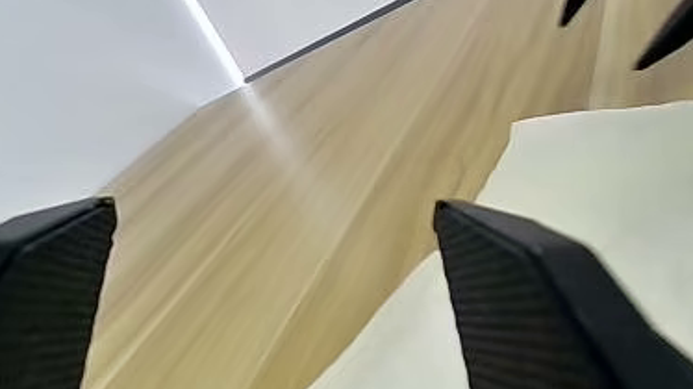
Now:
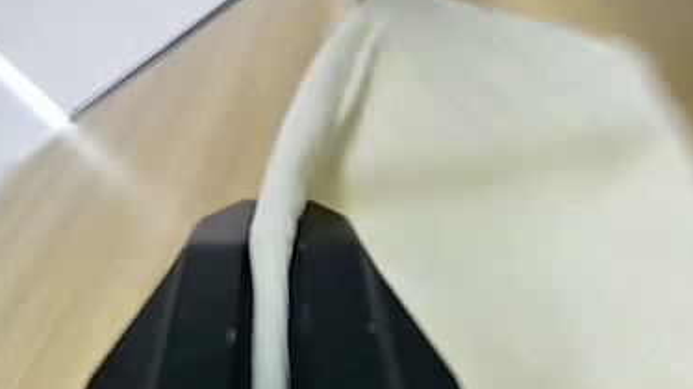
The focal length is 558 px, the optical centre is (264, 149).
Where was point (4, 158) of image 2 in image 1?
[185, 102]
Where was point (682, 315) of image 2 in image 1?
out of view
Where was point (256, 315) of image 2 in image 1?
moved
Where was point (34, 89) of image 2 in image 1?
[224, 42]
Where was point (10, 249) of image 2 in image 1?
[181, 184]
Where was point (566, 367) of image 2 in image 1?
out of view
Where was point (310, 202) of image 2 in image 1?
on the gripper
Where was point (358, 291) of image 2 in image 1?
on the gripper
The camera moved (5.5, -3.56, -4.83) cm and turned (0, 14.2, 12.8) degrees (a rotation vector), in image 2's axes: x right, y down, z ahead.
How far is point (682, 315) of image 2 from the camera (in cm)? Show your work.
Same point in image 1: out of view, so can't triangulate
Depth by eye ≈ 14.5 cm
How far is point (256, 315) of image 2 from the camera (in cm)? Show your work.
Same point in image 1: it moved, so can't triangulate
Depth by eye ≈ 6.6 cm
